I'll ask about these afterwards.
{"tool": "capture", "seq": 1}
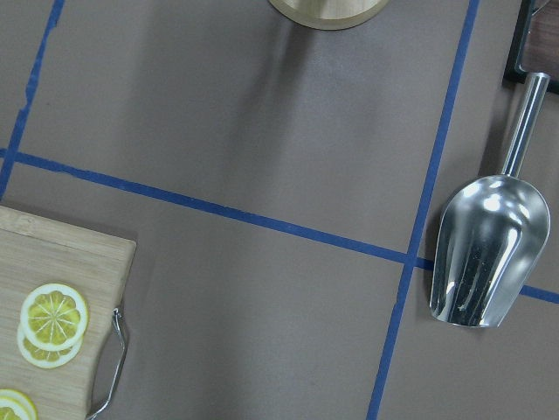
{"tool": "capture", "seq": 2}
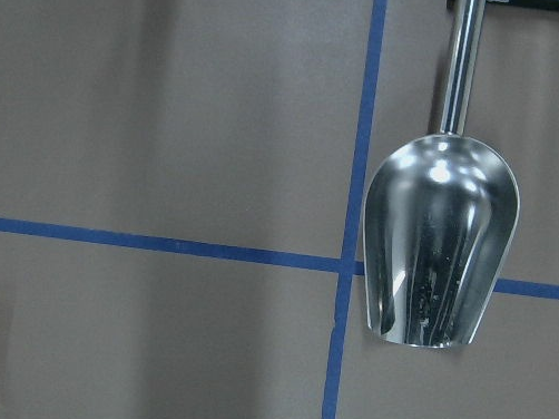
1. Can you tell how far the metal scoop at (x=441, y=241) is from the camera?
327 mm
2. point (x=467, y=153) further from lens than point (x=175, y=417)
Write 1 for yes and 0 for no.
0
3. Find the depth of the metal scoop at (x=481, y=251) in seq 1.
365 mm
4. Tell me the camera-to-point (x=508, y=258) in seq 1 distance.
362 mm
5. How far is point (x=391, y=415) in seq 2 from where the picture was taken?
358 mm
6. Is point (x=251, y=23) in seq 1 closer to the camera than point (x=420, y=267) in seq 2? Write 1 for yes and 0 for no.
0
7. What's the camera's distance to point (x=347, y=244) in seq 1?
395 mm
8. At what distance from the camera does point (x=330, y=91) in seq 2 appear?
374 mm
